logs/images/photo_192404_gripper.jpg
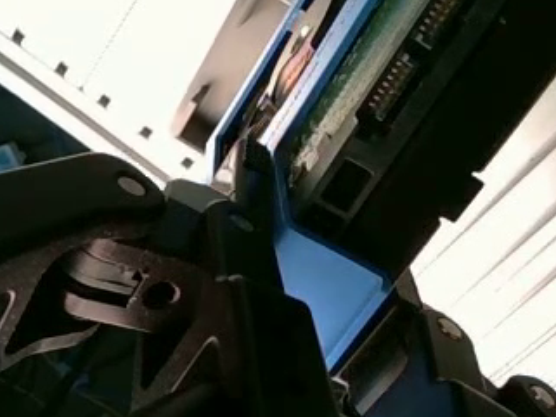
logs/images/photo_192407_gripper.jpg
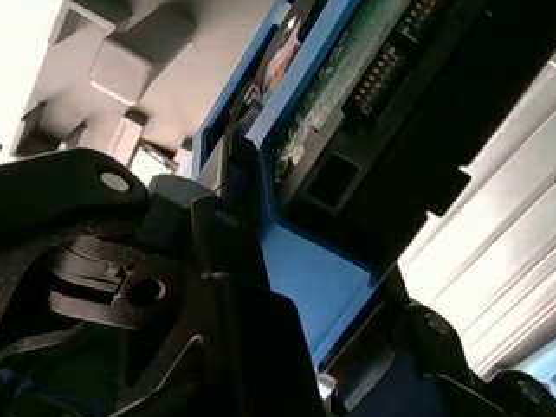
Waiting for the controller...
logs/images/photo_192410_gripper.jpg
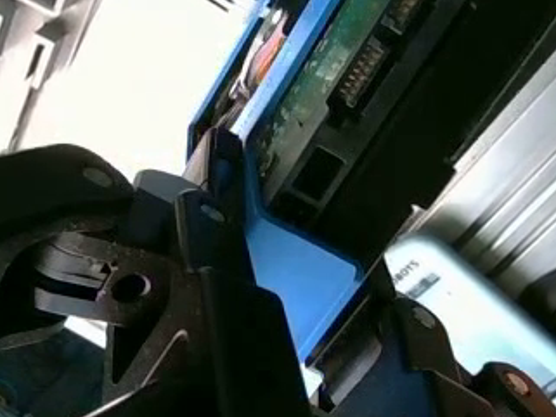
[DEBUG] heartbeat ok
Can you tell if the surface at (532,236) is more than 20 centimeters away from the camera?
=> Yes.
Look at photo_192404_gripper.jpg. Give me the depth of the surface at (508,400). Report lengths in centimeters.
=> ~12.6 centimeters.
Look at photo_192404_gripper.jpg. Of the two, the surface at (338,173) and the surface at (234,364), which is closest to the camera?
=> The surface at (234,364).
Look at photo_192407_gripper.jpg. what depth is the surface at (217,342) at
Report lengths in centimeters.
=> ~8.8 centimeters.
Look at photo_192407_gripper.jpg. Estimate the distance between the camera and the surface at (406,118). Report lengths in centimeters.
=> ~12.9 centimeters.
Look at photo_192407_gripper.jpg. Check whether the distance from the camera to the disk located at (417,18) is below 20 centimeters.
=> Yes.
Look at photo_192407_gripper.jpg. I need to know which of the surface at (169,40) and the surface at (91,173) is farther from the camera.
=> The surface at (169,40).
